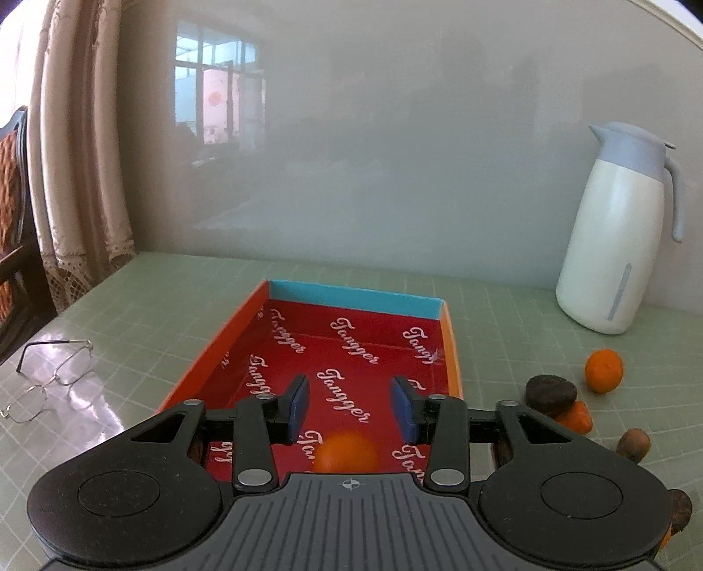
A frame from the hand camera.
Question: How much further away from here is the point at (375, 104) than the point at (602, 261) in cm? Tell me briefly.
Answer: 7.8 centimetres farther.

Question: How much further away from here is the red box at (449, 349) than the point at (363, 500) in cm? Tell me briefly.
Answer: 18.0 centimetres farther.

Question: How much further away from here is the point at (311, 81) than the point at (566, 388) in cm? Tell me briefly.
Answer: 16.1 centimetres farther.

